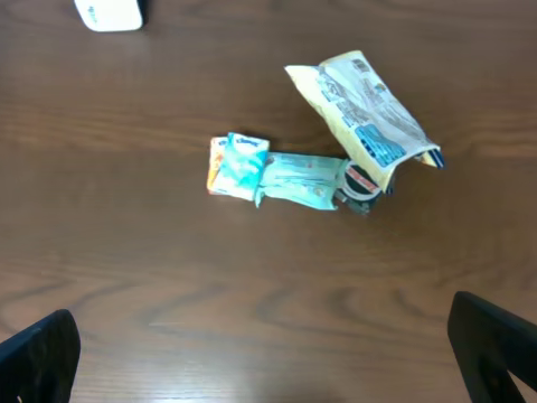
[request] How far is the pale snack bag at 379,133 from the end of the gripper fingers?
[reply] ~39.6 centimeters
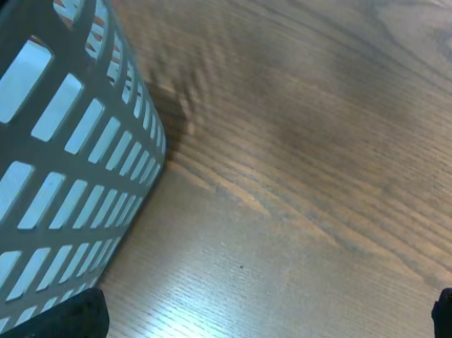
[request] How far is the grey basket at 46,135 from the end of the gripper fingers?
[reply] ~10.0 centimeters
